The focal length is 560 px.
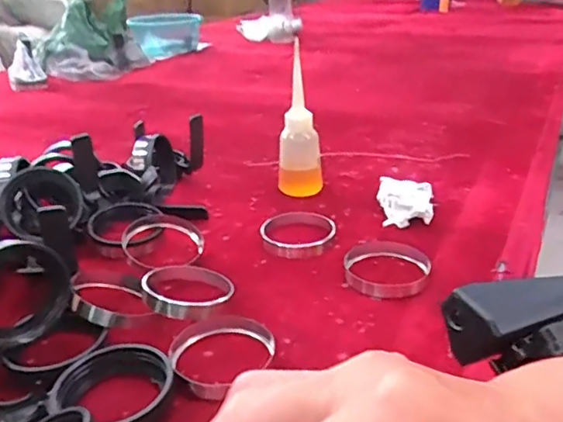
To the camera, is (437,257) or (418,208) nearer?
(437,257)

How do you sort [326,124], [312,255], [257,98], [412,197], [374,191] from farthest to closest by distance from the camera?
[257,98] > [326,124] > [374,191] > [412,197] > [312,255]

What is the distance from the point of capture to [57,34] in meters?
1.475

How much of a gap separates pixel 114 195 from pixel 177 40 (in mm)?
1527

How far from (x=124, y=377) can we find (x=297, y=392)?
0.223 meters

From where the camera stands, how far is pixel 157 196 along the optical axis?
62.5 centimetres

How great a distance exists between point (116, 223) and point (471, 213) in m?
0.370

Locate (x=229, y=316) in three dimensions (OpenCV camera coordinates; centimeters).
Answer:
(-4.0, 8.0, 42.1)

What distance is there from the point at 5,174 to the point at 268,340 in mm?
350

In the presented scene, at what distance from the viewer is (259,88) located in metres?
1.181

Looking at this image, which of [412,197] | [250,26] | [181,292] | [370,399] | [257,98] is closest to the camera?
[370,399]

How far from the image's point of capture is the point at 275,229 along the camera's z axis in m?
0.552

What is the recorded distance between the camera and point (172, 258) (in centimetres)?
53.7

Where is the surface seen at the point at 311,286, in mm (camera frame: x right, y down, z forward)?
(25, 64, 470)

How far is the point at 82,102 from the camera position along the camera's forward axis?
3.841 feet

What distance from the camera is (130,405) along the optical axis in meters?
0.355

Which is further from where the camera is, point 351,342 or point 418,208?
point 418,208

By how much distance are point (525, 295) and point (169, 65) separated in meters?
1.349

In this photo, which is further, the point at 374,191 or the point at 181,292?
the point at 374,191

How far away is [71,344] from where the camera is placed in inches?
15.86

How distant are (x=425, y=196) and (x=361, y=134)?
11.97 inches

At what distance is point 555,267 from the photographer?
2.004 meters

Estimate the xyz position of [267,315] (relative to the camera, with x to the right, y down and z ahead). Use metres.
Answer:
(-0.011, 0.081, 0.432)
